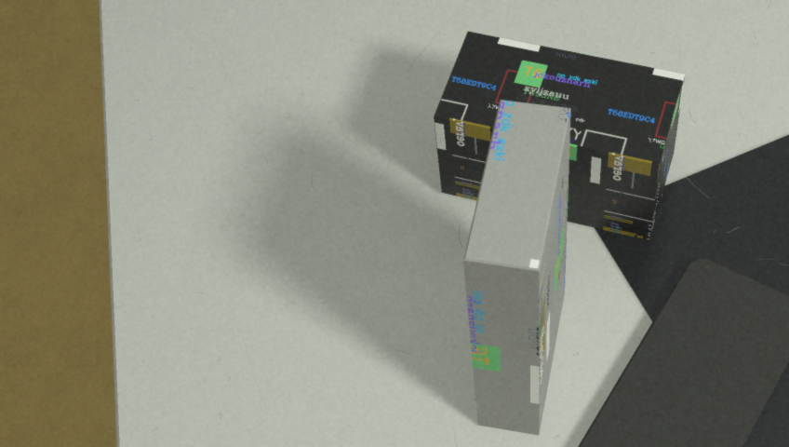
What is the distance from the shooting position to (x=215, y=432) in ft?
2.383

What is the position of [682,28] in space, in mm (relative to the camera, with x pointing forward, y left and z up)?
(851, -183, 124)

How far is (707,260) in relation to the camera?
74.6cm

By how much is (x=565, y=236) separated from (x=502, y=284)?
118 mm

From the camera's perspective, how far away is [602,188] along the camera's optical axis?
0.738 m

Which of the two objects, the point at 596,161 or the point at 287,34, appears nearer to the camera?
the point at 596,161

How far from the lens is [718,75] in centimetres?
82.8

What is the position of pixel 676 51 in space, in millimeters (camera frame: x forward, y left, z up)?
(841, -177, 108)

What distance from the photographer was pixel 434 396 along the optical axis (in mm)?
726

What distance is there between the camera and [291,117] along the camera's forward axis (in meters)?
0.840

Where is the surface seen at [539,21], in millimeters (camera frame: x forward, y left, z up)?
(865, -93, 130)

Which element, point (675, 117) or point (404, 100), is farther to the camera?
point (404, 100)

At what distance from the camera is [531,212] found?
1.913ft

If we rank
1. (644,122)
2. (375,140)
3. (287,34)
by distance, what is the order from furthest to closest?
(287,34)
(375,140)
(644,122)

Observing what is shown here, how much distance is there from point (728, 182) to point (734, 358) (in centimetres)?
12.0

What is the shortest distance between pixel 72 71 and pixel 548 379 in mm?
1120

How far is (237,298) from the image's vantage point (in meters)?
0.771

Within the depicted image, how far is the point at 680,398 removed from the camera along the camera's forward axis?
2.303 ft

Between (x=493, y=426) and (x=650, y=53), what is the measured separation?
0.274 meters

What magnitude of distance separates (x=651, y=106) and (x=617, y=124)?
0.073ft

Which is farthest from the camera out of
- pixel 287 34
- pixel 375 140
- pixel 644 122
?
pixel 287 34

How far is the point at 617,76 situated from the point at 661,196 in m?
0.081

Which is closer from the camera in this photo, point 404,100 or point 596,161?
point 596,161
